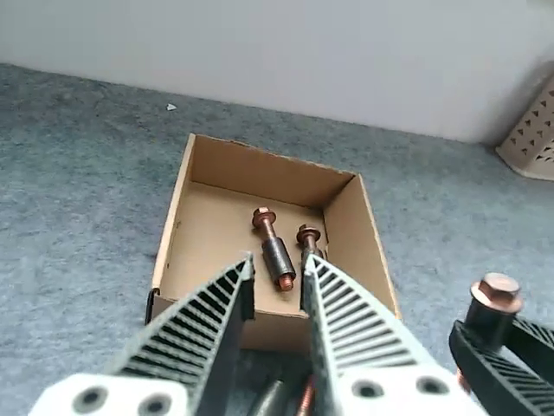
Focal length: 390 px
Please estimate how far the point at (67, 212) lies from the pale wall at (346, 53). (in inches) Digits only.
13.7
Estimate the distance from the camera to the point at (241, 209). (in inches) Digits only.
13.7
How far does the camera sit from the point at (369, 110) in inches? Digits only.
20.8
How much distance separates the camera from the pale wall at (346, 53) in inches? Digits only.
18.2
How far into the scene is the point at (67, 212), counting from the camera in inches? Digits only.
11.5
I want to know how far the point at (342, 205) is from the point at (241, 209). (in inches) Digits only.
3.6
